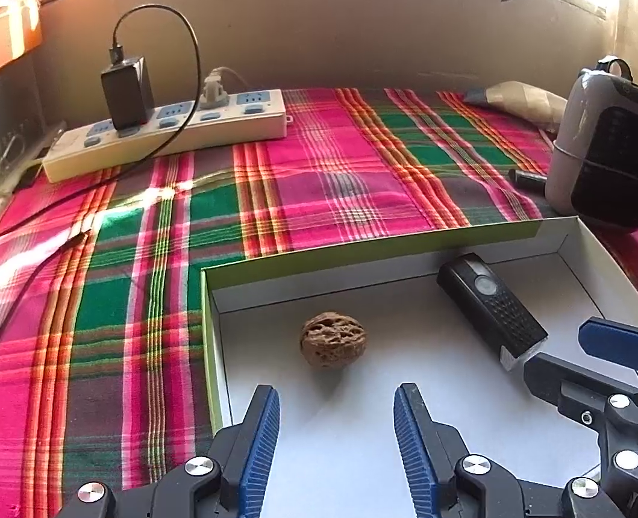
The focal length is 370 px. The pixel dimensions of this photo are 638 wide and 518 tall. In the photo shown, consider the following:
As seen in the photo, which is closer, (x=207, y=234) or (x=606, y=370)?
(x=606, y=370)

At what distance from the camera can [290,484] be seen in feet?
0.431

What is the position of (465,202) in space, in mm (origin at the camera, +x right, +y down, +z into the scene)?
(113, -46, 272)

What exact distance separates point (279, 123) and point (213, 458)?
30.4 centimetres

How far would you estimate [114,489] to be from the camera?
0.408 ft

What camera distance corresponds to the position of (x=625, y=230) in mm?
248

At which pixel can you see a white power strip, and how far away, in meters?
[163,131], 0.308 meters

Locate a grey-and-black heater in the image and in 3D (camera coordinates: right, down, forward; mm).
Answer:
[615, 156], at (221, -86, 207)

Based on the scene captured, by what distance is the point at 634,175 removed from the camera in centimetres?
21.0

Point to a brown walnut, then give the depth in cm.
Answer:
[332,339], 15.6 cm

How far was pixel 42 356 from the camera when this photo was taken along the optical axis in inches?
6.70

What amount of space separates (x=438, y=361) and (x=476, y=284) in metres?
0.045

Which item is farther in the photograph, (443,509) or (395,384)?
(395,384)

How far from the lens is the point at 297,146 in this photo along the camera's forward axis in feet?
1.064

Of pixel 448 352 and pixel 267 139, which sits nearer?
pixel 448 352

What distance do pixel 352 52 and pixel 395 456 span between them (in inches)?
19.80

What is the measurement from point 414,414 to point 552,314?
0.506 feet

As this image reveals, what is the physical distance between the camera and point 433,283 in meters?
0.208

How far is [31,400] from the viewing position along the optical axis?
15.1 centimetres

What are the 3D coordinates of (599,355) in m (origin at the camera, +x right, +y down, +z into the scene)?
(0.129, 0.041, 0.131)
